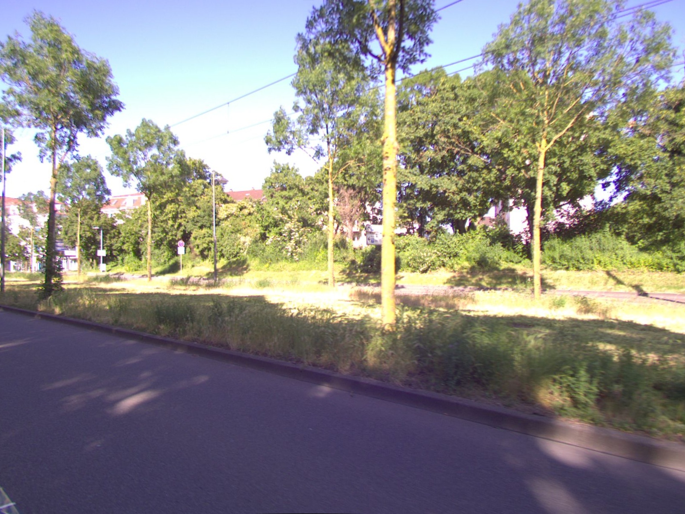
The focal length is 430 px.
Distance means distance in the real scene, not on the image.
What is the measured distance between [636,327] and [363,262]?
21.8 metres

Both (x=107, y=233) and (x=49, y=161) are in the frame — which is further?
(x=107, y=233)

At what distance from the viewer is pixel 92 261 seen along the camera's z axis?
65.9m

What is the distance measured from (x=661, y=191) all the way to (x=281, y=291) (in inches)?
720

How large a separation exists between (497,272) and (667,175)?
1001cm

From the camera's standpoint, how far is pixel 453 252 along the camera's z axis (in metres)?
26.8

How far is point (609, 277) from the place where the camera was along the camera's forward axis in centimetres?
2126

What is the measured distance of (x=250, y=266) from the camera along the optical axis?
1509 inches

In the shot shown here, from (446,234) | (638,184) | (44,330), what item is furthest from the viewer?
(446,234)

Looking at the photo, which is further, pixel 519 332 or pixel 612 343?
pixel 519 332

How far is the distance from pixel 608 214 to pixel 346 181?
82.5 feet

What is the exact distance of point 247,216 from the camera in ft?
147

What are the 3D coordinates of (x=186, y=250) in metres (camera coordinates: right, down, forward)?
(-17.71, -0.71, 47.22)

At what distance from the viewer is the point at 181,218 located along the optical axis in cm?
4866

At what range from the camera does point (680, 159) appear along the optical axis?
916 inches

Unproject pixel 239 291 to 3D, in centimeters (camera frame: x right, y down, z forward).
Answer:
(-471, 152, 1918)

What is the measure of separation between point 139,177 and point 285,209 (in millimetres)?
14172

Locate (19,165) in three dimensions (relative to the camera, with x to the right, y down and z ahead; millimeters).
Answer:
(-16826, -4638, 20999)

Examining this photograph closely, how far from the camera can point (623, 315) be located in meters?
10.8

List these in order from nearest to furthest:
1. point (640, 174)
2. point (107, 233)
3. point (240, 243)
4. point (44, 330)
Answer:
point (44, 330) < point (640, 174) < point (240, 243) < point (107, 233)

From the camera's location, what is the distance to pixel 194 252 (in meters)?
45.7

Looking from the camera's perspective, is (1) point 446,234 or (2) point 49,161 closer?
(2) point 49,161

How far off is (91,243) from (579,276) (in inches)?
2337
